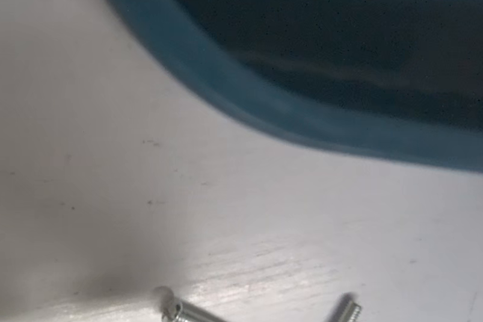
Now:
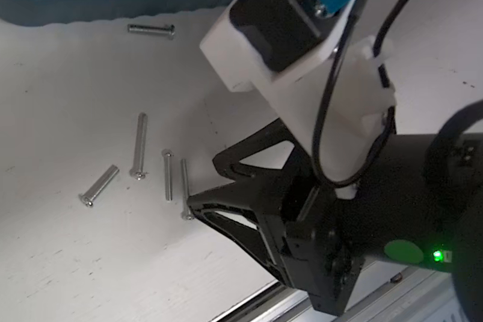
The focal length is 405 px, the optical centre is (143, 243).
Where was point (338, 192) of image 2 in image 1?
out of view
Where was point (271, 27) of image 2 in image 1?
moved
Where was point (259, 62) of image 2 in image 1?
moved
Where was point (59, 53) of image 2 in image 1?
[242, 139]
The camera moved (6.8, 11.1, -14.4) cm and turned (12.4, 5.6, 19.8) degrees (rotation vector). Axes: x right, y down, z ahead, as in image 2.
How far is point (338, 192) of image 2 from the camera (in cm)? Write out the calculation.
Match in image 1: out of view, so can't triangulate
Estimated depth ≈ 18.6 cm
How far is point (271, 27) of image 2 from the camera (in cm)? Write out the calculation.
Match in image 1: it moved, so can't triangulate
Estimated depth ≈ 15.4 cm
